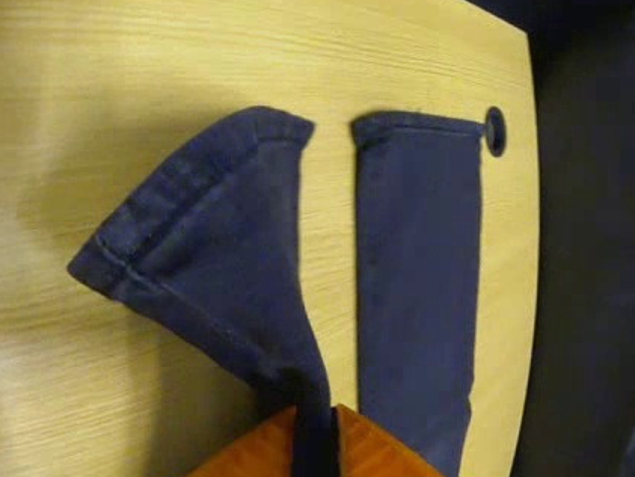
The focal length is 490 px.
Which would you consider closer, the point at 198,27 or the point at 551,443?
the point at 198,27

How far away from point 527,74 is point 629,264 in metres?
0.31

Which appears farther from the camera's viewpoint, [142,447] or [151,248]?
[142,447]

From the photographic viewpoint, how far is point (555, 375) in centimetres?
62.6

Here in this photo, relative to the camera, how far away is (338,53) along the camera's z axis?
0.30m

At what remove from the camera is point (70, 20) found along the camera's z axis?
0.18 meters

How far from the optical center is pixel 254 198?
0.713 ft

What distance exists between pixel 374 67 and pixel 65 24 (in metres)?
0.22

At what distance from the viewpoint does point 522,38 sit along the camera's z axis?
1.800ft

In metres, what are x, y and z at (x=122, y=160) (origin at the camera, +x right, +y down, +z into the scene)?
(-0.090, -0.040, 0.207)

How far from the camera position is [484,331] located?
19.92 inches

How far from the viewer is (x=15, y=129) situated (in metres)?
0.17

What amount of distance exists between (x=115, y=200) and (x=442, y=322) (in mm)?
308

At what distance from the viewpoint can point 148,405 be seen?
0.23m

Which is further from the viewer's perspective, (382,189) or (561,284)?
(561,284)

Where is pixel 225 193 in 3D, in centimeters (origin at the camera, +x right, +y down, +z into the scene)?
(-4.0, -2.1, 20.3)

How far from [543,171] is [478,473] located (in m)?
0.48
